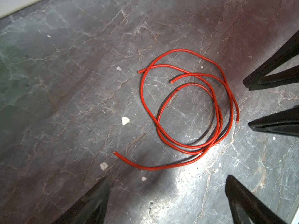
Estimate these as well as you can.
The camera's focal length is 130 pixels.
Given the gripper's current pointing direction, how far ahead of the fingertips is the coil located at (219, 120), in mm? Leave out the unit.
86
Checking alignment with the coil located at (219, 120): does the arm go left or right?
right
